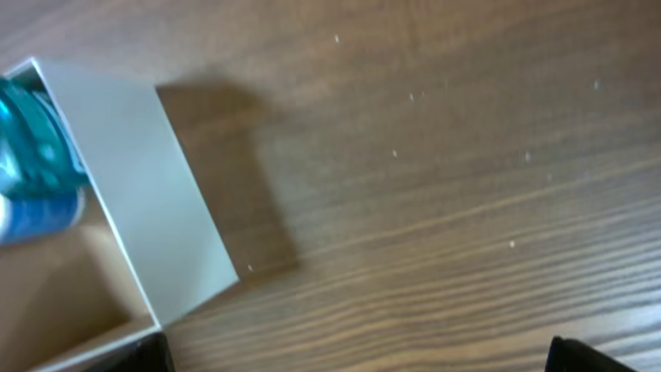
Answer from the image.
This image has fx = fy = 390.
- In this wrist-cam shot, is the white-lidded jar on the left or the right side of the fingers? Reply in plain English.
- Left.
